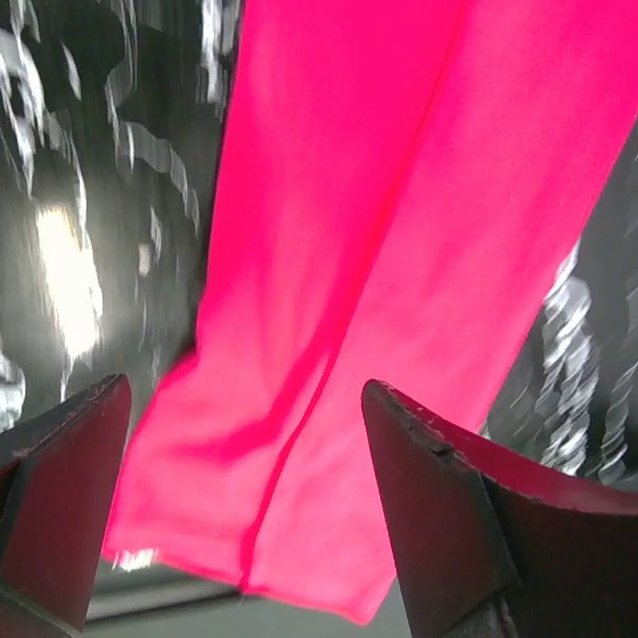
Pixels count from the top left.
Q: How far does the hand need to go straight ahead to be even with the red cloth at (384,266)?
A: approximately 5.2 in
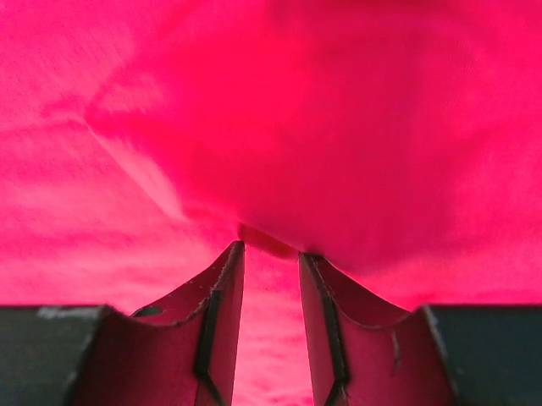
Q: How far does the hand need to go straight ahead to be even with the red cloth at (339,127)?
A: approximately 1.0 in
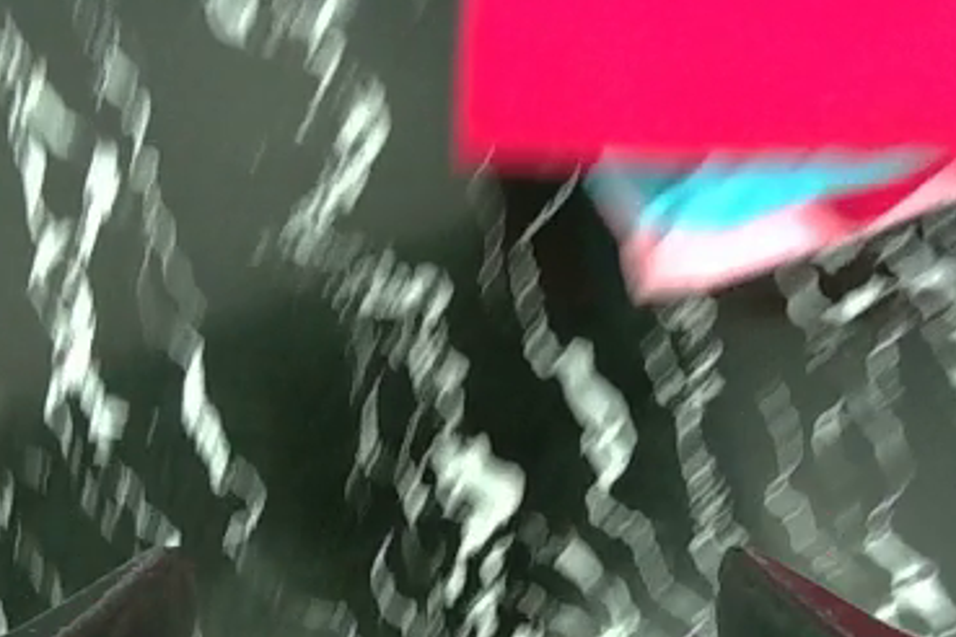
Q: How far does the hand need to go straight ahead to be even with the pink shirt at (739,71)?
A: approximately 7.2 in
